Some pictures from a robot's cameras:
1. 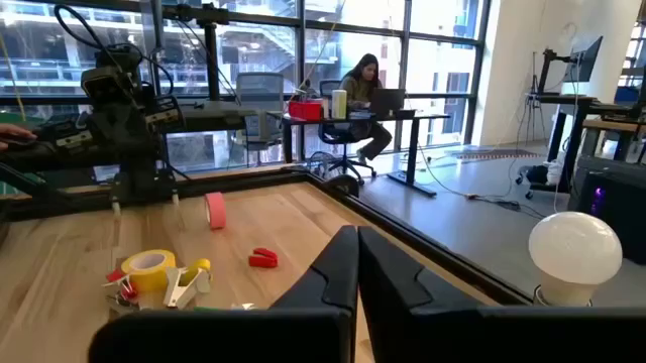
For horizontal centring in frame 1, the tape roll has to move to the right.
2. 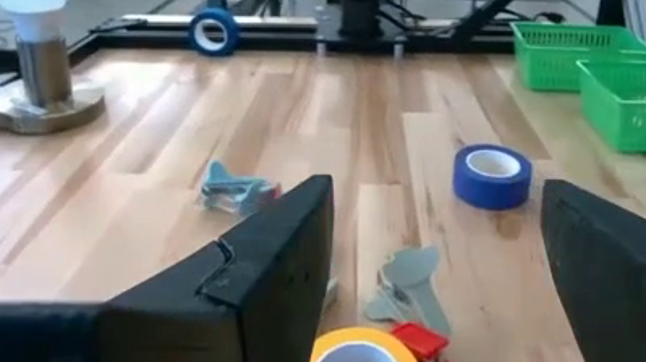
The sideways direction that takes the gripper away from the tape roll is left.
